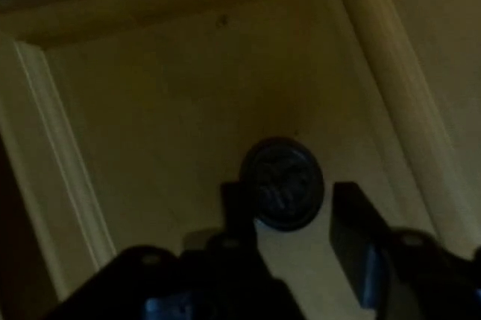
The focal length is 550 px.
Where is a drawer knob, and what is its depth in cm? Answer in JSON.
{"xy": [282, 178], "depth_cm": 17.4}
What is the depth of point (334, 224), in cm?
16.9
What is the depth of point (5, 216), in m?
0.17
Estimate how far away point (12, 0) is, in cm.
18.1
